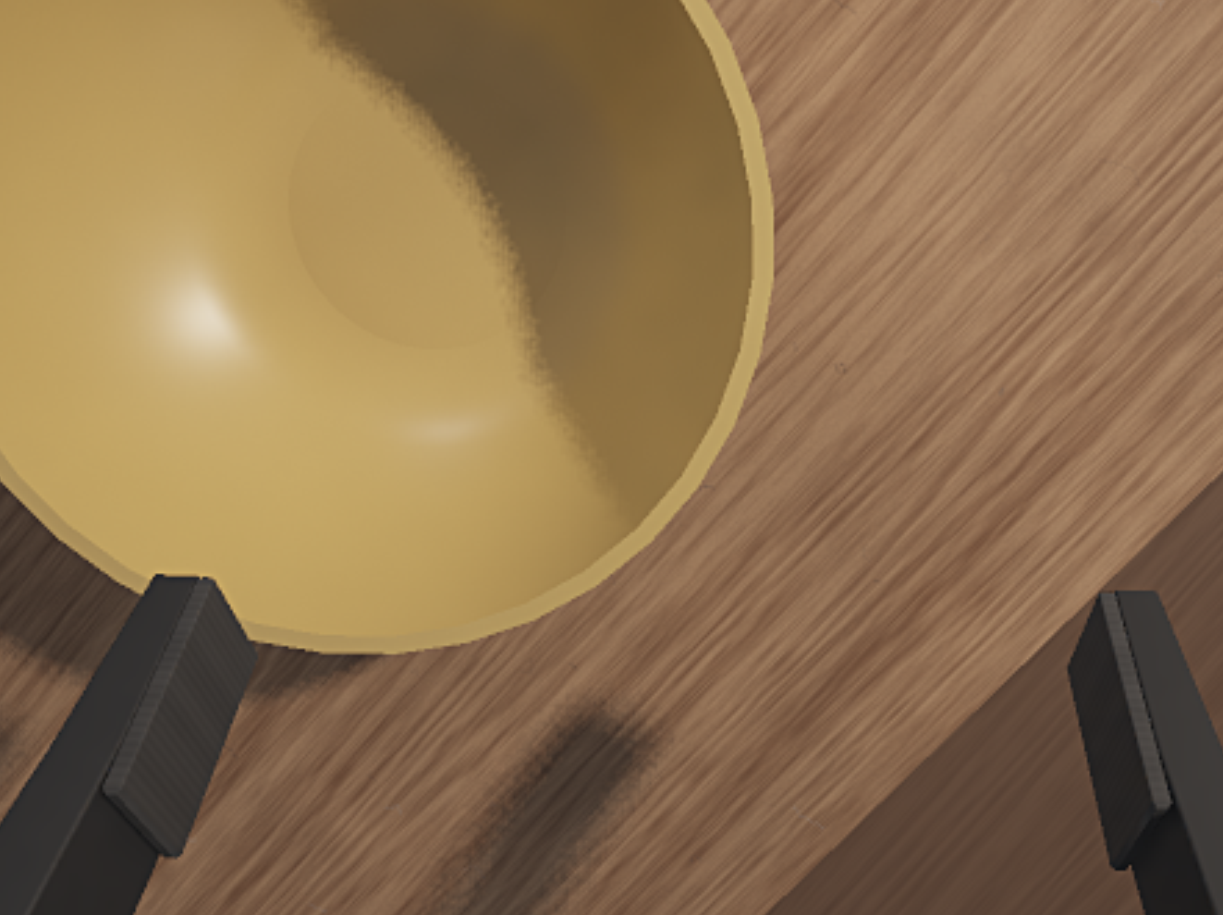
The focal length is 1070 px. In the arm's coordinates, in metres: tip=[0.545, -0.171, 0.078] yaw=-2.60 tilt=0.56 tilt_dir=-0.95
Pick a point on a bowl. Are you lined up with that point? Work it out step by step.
Bowl: pixel (359, 203)
Going straight down, the gripper lands at: (714, 436)
Gap right in the picture: about -0.066 m
Gap up in the picture: about 0.043 m
Picture right, in the arm's axes = (cos(yaw), sin(yaw)) = (cos(-2.60), sin(-2.60)) = (-0.857, -0.516)
Picture up, in the arm's axes = (-sin(yaw), cos(yaw)) = (0.516, -0.857)
Move = gap right * picture right + gap up * picture up = -0.066 * (-0.857, -0.516) + 0.043 * (0.516, -0.857) = (0.079, -0.003) m
Target = tip + move = (0.545, -0.171) + (0.079, -0.003) = (0.624, -0.174) m
Length of the move = sqrt(0.079^2 + (-0.003)^2) = 0.079 m
Lined up (within 0.02 m)? 0.079 >= 0.02, so no
